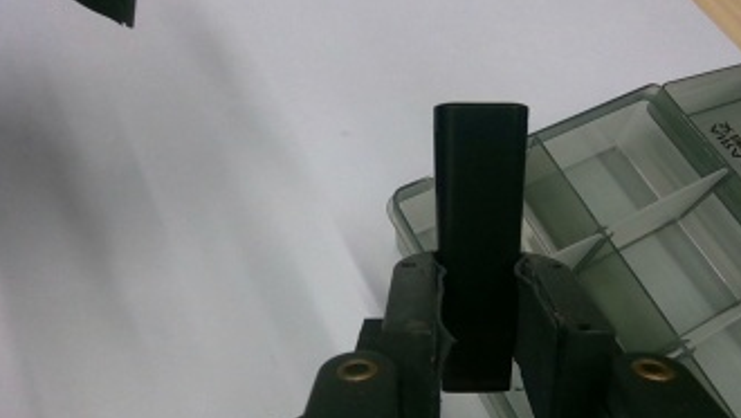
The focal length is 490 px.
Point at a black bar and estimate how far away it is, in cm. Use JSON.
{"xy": [479, 129], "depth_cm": 8.4}
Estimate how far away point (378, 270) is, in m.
0.211
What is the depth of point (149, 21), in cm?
25.6
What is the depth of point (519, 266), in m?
0.095
